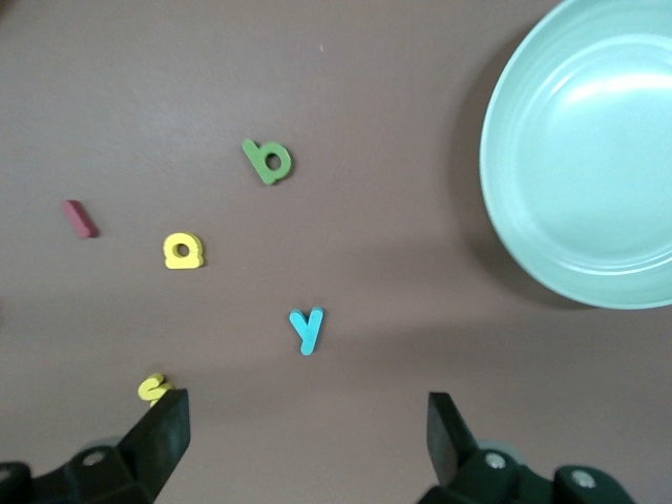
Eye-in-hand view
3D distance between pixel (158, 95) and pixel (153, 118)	1.5 cm
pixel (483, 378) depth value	29.7 cm
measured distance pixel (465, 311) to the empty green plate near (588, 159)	12.8 cm
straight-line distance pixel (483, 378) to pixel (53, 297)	32.3 cm
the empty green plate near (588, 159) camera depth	26.2 cm
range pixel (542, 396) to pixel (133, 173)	33.4 cm
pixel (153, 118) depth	27.2 cm
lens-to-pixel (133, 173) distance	27.9 cm
